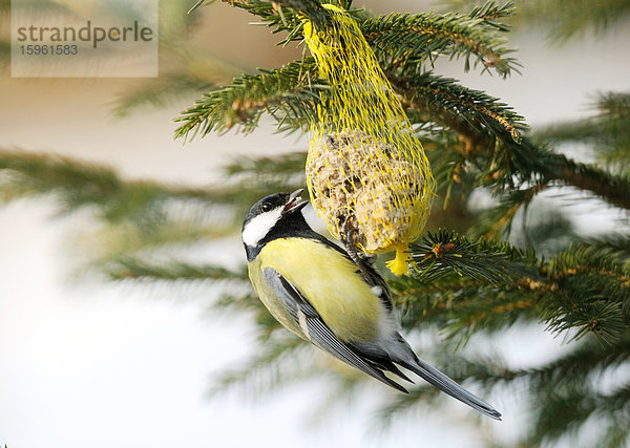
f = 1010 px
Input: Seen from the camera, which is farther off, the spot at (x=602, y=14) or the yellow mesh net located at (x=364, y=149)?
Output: the spot at (x=602, y=14)
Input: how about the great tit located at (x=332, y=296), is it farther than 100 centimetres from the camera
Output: no
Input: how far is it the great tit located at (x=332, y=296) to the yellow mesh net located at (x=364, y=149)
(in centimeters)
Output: 7.5 centimetres
